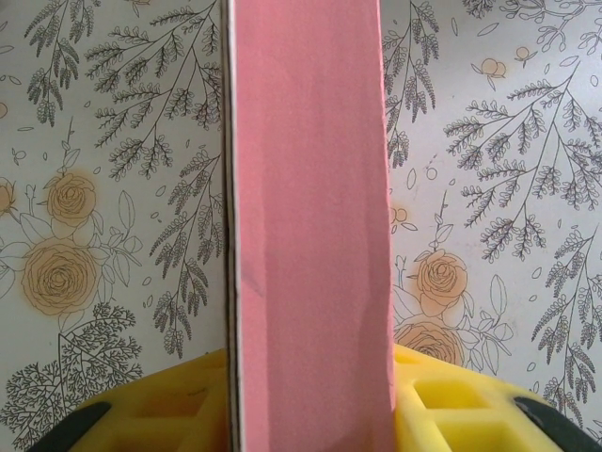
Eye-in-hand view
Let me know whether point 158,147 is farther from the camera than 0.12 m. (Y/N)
Y
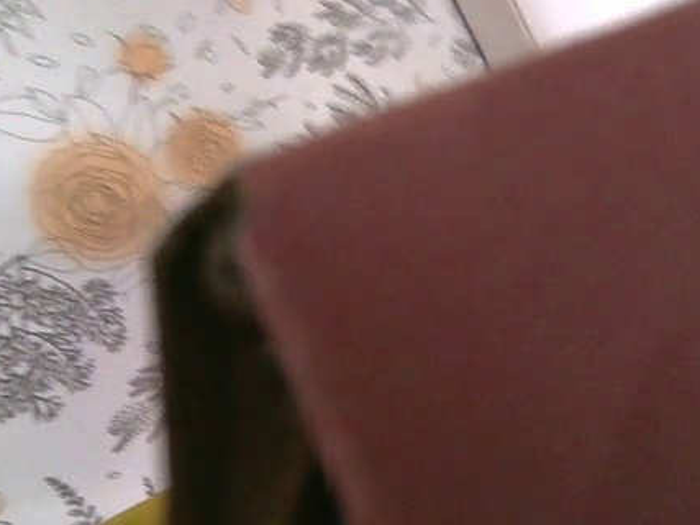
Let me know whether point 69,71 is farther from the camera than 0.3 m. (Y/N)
N
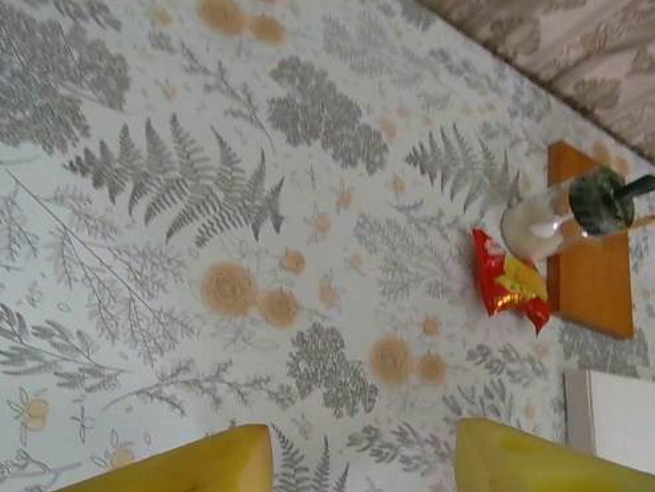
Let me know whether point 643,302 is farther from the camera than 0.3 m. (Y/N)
Y
